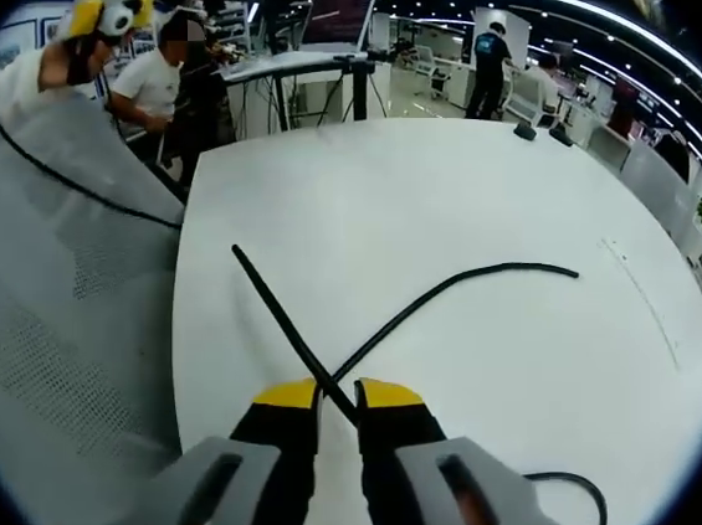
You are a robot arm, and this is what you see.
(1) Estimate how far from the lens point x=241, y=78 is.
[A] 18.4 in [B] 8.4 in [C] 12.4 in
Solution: C
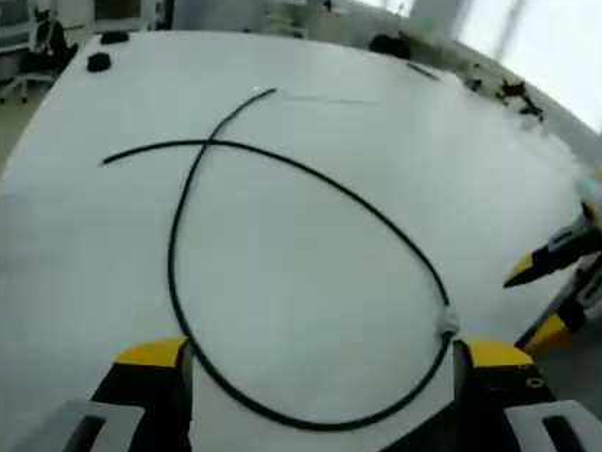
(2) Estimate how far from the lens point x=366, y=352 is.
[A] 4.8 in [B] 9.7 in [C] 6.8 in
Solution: B
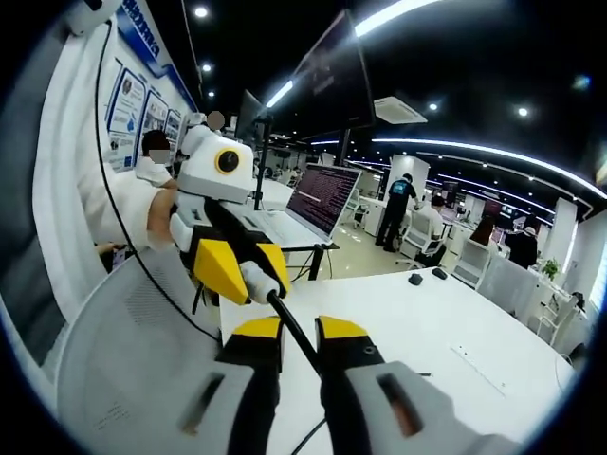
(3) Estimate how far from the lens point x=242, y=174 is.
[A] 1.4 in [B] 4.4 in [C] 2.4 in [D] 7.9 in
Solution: D
